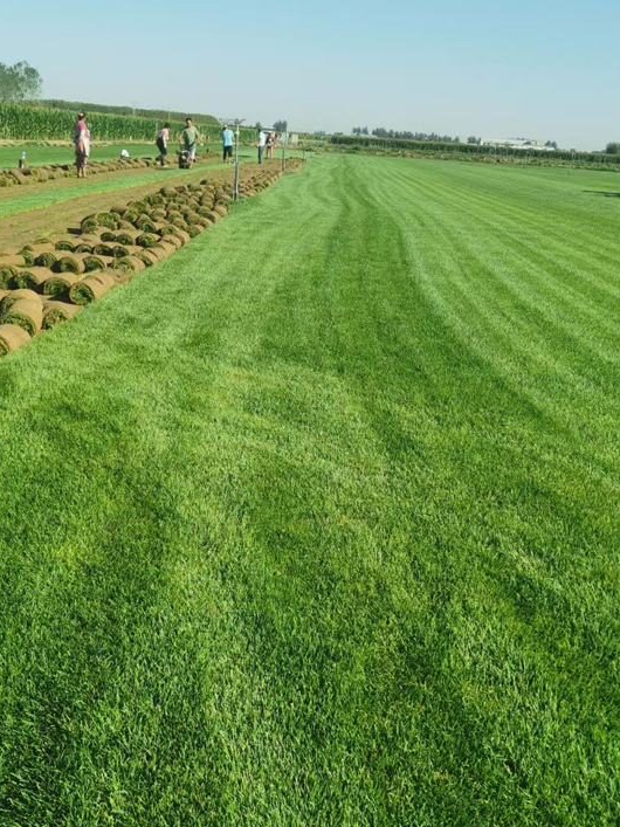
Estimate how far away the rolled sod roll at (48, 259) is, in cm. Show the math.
Opposite edges: (35, 259), (60, 259)
True size ≈ 32.9 cm
Size in pixels = 60 − 35 = 25 px
Focal length ≈ 650 px
Distance from the camera = focal length × true size ÷ size in pixels = 650 × 32.9 ÷ 25 = 855.4 cm
